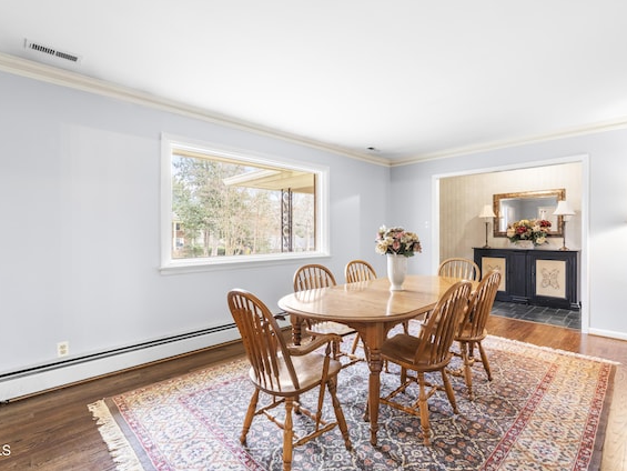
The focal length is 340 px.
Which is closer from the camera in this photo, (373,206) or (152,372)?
(152,372)

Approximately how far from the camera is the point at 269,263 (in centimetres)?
411

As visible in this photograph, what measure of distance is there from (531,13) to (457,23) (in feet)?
1.29

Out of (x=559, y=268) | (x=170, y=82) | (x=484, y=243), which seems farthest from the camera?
(x=484, y=243)

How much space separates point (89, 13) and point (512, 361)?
405 cm

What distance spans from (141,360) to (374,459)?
7.51 ft

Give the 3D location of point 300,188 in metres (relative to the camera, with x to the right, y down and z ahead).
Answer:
(-0.18, -0.65, 4.69)

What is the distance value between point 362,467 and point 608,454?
1329 mm

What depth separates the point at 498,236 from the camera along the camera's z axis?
581 cm

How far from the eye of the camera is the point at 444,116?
3552mm

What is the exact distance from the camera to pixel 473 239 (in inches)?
243

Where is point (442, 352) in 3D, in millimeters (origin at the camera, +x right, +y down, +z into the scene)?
(770, 697, 1983)

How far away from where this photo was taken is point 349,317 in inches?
74.9

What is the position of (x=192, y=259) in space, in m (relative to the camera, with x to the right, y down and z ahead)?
(-1.24, 0.25, 3.56)

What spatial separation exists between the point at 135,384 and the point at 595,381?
3.62 m

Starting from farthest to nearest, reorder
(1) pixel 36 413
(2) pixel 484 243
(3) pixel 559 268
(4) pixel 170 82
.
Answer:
1. (2) pixel 484 243
2. (3) pixel 559 268
3. (4) pixel 170 82
4. (1) pixel 36 413

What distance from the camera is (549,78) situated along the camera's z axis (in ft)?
8.66

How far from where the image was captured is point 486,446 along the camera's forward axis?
184cm

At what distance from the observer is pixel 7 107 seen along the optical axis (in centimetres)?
254

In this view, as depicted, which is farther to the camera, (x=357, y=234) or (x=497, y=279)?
(x=357, y=234)

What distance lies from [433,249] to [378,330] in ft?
11.9

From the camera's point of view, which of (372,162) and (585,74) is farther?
(372,162)

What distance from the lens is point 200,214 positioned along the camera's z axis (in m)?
3.67
